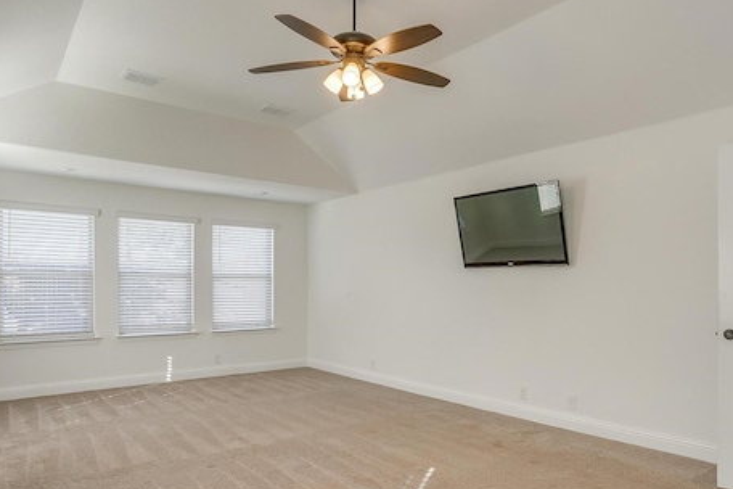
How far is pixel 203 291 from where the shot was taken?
7.50 metres

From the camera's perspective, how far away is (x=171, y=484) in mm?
3480

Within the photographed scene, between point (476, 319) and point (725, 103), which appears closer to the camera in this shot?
point (725, 103)

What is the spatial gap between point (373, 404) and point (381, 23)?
12.5 ft

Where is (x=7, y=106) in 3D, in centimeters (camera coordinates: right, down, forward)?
(-311, -118, 491)

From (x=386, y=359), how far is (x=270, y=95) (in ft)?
11.4

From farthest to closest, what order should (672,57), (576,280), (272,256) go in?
(272,256) → (576,280) → (672,57)

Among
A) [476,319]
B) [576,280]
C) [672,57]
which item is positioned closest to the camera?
[672,57]

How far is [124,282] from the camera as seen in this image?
272 inches

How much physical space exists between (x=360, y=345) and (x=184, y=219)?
9.65 feet

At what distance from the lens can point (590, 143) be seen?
15.1 ft

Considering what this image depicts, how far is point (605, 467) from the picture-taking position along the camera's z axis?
140 inches

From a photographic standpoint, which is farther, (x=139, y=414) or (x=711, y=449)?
(x=139, y=414)

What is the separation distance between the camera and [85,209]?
6.66 metres

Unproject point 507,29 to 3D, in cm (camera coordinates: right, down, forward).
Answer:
(104, -156, 386)

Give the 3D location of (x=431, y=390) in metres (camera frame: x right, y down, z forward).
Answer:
(0.77, 1.70, 6.01)

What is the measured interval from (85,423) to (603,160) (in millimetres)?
5288

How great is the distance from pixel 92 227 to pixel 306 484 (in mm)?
4773

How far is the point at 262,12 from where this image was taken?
3.67m

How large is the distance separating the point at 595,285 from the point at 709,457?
1.56 m

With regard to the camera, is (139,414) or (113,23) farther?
(139,414)

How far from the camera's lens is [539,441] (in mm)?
4221

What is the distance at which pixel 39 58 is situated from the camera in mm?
4216
